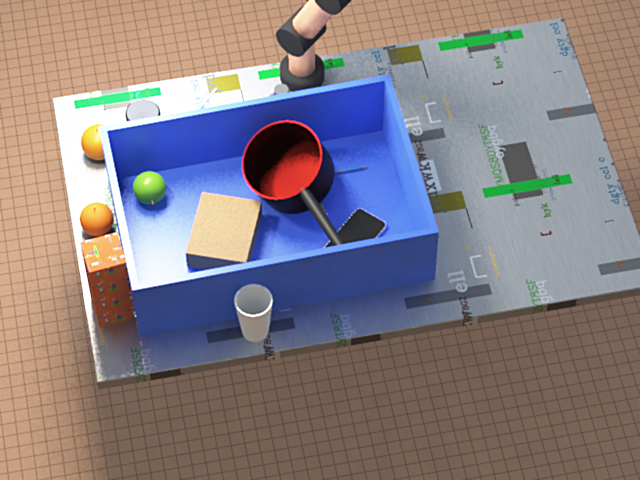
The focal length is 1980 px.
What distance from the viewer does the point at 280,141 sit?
160.76 inches

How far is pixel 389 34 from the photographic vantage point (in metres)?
5.119

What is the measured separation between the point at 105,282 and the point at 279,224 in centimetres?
43.0

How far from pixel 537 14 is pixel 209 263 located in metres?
1.570

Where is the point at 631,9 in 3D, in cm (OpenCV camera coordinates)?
(81.3, -60.2, 516.2)

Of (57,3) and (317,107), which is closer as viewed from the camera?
(317,107)

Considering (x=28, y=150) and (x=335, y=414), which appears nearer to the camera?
(x=335, y=414)

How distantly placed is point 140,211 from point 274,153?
0.990 ft

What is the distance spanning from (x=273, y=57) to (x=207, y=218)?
117.7cm

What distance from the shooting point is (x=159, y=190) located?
4024mm

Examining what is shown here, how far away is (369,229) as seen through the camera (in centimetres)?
401.8

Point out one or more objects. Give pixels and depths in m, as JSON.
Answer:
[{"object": "cup", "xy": [254, 311], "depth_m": 3.886}]

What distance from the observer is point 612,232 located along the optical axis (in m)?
4.024

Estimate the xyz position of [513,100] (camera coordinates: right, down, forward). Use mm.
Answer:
(413, -298, 4217)

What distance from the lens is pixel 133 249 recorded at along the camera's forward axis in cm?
400.4

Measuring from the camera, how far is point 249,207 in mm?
4001

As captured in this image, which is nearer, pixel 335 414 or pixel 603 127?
pixel 335 414

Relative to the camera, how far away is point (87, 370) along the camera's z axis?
14.957 feet
